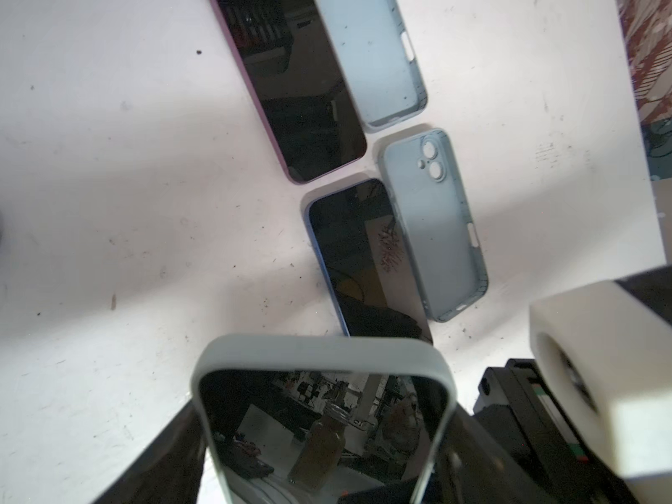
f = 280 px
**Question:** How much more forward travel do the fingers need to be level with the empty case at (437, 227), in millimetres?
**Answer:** 171

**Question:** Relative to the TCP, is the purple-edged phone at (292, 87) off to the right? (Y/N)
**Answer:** N

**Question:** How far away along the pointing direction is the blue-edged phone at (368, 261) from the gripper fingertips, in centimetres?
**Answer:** 12.6

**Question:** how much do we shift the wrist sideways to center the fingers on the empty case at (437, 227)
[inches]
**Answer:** right by 4.2

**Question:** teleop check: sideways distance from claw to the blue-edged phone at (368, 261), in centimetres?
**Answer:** right by 3.7

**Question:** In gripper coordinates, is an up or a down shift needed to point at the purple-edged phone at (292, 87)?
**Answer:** up

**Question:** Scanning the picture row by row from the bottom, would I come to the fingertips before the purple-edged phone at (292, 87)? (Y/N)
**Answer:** Y

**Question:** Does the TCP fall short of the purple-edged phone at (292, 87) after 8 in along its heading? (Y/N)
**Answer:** N

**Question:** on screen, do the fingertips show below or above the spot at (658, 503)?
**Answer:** above

